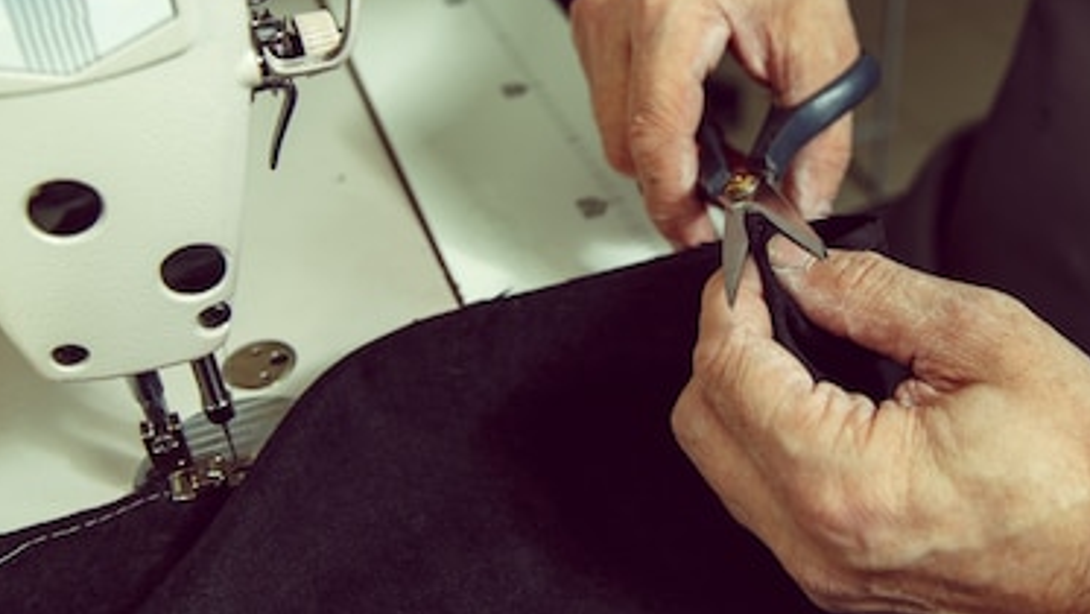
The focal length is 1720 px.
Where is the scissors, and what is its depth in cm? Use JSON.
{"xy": [770, 168], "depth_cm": 60.7}
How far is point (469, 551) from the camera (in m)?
0.51
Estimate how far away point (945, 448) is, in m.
0.49
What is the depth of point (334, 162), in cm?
68.5
